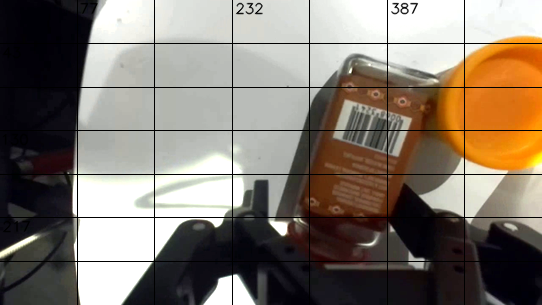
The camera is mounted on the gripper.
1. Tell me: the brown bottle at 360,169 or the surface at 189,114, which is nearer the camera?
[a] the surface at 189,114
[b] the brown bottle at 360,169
b
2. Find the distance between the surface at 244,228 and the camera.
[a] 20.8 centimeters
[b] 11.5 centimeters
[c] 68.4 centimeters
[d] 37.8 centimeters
b
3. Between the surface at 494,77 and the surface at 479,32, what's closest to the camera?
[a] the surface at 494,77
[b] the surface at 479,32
a
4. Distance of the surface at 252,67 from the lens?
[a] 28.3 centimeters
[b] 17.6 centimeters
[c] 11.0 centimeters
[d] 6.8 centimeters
b
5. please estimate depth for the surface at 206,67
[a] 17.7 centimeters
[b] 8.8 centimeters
a
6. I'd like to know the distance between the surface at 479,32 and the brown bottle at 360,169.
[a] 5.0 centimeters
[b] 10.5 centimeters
b
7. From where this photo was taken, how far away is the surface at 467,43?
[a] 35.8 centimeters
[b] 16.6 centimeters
b
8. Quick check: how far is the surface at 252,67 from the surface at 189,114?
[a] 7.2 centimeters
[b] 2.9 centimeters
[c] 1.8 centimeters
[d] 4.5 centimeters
d
